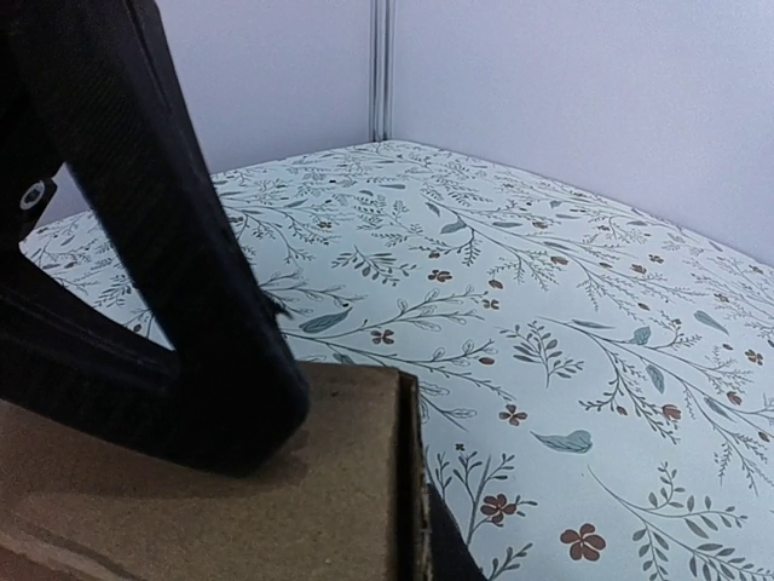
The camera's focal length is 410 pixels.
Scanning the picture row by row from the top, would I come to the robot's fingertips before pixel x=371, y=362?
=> No.
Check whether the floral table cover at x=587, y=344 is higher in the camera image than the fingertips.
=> Yes.
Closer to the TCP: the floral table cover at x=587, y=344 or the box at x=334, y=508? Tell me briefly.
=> The box is nearer.
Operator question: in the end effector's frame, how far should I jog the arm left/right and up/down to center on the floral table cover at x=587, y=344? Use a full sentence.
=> The gripper should go 115 mm to the right and 35 mm down.
